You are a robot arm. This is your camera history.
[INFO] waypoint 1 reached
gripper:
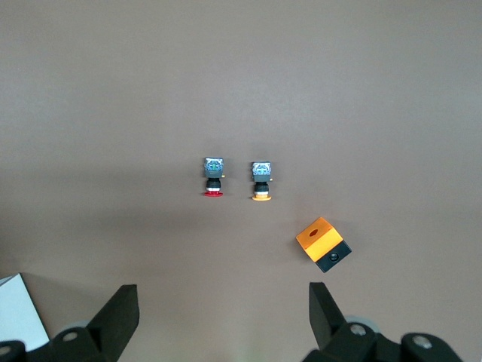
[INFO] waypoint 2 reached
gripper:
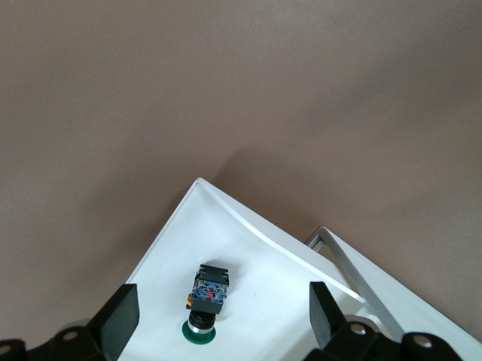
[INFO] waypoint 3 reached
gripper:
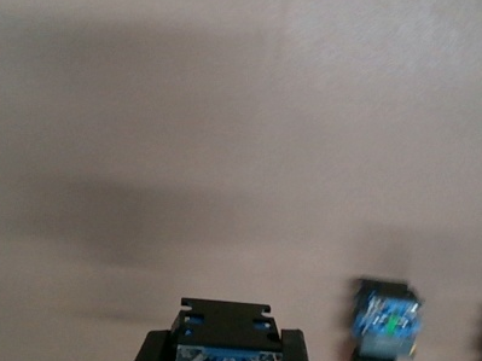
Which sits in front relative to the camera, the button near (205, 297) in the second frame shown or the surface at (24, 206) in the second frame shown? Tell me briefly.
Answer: The button near (205, 297) in the second frame shown is closer.
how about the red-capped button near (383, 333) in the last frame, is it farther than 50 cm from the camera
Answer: no
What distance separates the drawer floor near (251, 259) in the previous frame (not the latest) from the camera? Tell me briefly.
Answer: About 32.5 cm.
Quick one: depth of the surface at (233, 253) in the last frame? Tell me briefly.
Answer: I'd estimate 29.2 cm.
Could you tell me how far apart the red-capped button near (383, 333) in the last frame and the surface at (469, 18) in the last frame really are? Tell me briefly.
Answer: Straight line: 18.7 cm.
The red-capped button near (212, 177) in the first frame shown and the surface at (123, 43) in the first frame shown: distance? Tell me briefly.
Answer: Close to 30.4 cm.
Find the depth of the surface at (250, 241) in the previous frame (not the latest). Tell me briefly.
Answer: Roughly 31.9 cm from the viewpoint.
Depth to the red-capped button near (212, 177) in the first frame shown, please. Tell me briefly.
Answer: Looks like 57.1 cm.
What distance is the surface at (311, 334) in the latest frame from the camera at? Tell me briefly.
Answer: It's about 31.0 cm away.
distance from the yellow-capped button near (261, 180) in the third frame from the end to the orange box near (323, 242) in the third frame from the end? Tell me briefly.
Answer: That's roughly 16.8 cm.
